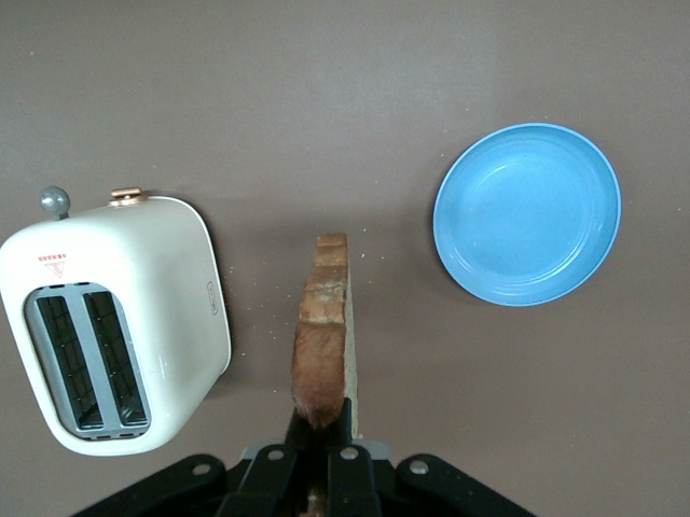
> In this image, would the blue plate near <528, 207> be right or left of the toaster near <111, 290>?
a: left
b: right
b
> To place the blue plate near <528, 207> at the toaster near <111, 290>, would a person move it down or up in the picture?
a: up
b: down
b
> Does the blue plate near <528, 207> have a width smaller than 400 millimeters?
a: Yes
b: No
a
